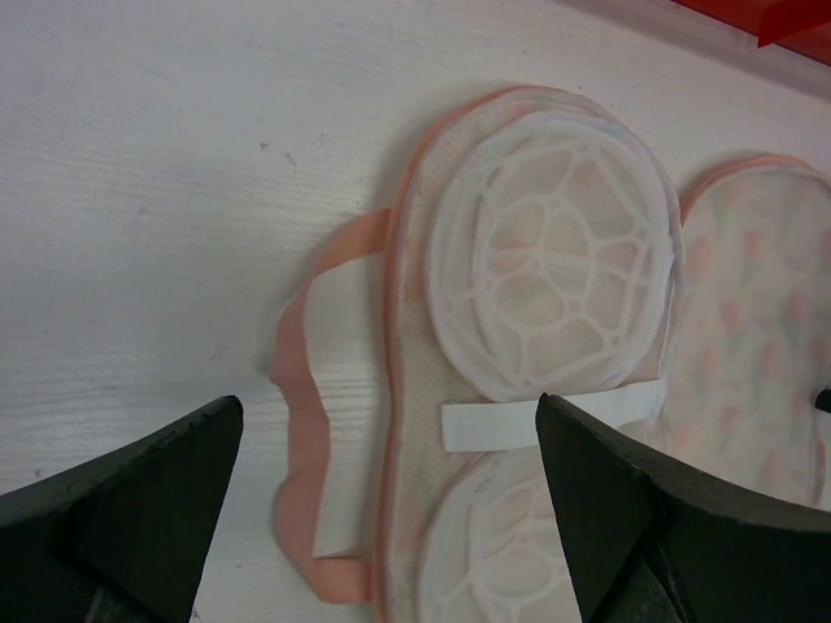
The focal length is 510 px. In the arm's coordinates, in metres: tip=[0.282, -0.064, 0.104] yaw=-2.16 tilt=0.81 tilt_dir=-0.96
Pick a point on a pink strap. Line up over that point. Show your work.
Pink strap: at (339, 580)
Where the gripper would land: (330, 348)
Gap right in the picture ~ 0.003 m
Gap up in the picture ~ -0.117 m
Picture right, in the arm's axes = (cos(yaw), sin(yaw)) = (cos(-2.16), sin(-2.16)) = (-0.556, -0.831)
Picture up, in the arm's axes = (-sin(yaw), cos(yaw)) = (0.831, -0.556)
Move = gap right * picture right + gap up * picture up = 0.003 * (-0.556, -0.831) + (-0.117) * (0.831, -0.556) = (-0.099, 0.063) m
New position = tip + move = (0.282, -0.064) + (-0.099, 0.063) = (0.183, -0.001) m
Length of the move = sqrt((-0.099)**2 + 0.063**2) = 0.117 m
Lined up before the move (within 0.02 m)? 0.117 >= 0.02, so no
